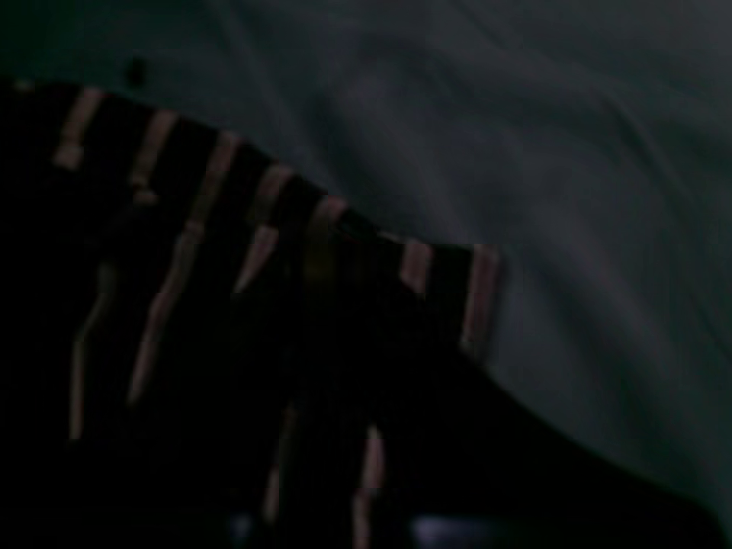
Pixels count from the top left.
(1) For this image, determine the depth of the table cloth @ (x=603, y=190).
Solution: 21.4 centimeters.
(2) For this image, determine the depth of pixel (x=425, y=169).
Solution: 21.5 centimeters.
(3) For this image, determine the depth of pixel (x=603, y=269).
Solution: 20.5 centimeters.
(4) For this image, determine the depth of pixel (x=587, y=242).
Solution: 20.8 centimeters.
(5) For this image, determine the depth of pixel (x=248, y=77).
Solution: 22.7 centimeters.
